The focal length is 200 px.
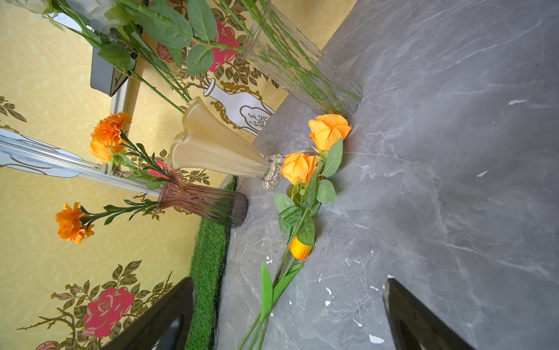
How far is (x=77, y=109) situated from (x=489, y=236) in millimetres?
974

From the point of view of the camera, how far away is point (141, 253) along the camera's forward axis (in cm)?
75.1

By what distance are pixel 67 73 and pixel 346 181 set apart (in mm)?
788

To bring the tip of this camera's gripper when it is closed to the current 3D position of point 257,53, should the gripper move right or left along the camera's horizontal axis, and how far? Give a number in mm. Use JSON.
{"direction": "left", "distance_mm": 37}

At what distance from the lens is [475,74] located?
0.715 ft

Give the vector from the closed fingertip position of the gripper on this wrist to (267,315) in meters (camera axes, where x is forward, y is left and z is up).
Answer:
(0.247, 0.032, -0.177)

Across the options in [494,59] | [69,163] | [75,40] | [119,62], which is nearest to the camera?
[494,59]

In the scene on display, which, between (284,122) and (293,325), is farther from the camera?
(284,122)

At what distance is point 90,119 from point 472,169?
0.953 metres

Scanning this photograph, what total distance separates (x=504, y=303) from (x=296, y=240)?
21.6cm

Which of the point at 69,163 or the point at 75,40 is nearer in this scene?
the point at 75,40

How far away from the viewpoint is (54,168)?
2.263 feet

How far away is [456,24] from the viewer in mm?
254

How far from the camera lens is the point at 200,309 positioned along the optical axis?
542 mm

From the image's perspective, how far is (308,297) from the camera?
290mm

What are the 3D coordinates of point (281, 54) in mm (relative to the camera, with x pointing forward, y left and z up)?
(263, 6, 152)

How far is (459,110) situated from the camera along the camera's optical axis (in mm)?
218

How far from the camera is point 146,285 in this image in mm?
714

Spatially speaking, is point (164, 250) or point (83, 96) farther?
point (164, 250)

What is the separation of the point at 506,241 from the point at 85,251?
1.006 meters

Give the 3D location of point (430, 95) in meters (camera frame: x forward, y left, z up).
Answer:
(0.251, -0.184, 0.095)

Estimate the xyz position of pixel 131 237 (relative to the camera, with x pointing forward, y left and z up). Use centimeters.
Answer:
(75.4, 59.4, -22.3)

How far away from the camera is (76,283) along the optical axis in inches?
24.14

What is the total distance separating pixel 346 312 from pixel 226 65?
610 mm

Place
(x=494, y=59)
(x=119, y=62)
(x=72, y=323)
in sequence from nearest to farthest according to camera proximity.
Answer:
(x=494, y=59)
(x=119, y=62)
(x=72, y=323)

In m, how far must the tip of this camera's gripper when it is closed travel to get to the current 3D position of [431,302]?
0.170

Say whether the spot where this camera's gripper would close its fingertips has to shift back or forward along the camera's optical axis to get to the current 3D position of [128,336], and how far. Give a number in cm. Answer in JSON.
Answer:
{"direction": "back", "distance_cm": 3.2}
